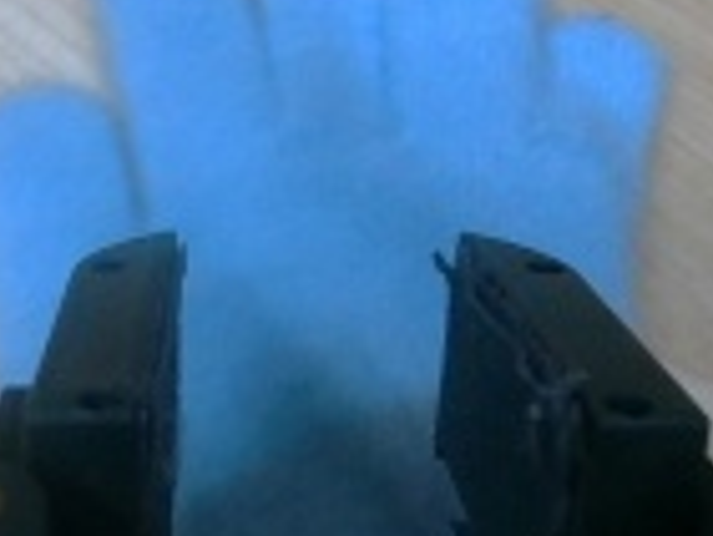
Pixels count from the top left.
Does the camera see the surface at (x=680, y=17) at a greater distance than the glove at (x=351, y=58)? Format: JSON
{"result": true}
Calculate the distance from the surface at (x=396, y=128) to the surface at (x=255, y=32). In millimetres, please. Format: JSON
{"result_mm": 24}
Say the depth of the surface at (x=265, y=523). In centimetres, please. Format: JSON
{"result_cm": 10.0}
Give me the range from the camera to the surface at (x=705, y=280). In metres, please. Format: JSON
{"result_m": 0.144}
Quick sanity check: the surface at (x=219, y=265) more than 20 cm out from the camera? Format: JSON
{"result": false}
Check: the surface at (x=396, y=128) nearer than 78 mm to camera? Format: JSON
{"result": false}
